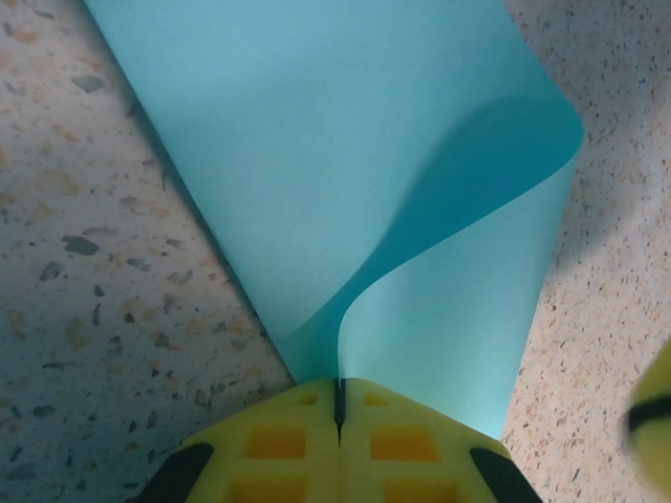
* **range to pixel (288, 91):** 8.3 cm.
* **3D distance between pixel (344, 69) and pixel (161, 133):** 4.2 cm.
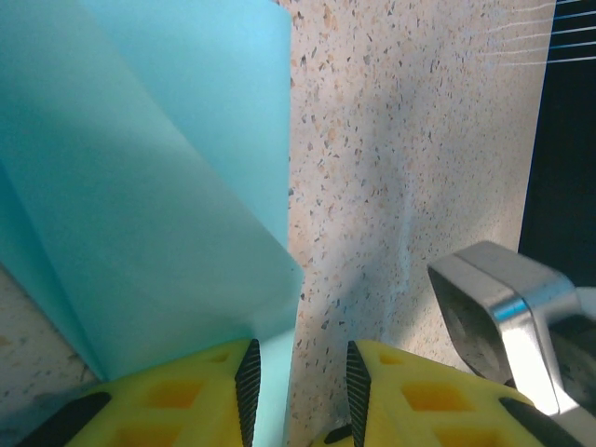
* **range to pixel (129, 207):** 6.7 cm.
* **3D distance between pixel (592, 252) and pixel (104, 262):** 65.6 cm.
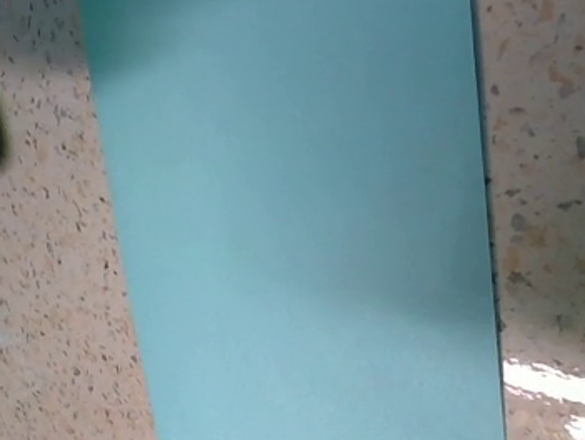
* **range to pixel (29, 79):** 19.7 cm.
* **3D distance between pixel (540, 129) and pixel (20, 359):** 21.2 cm.
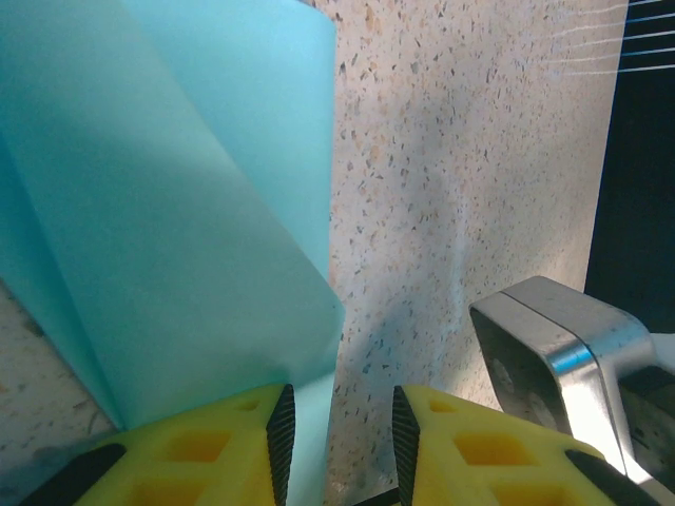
* **range to pixel (479, 354):** 22.3 cm.
* **3D distance between pixel (445, 103) and pixel (314, 249):** 8.2 cm.
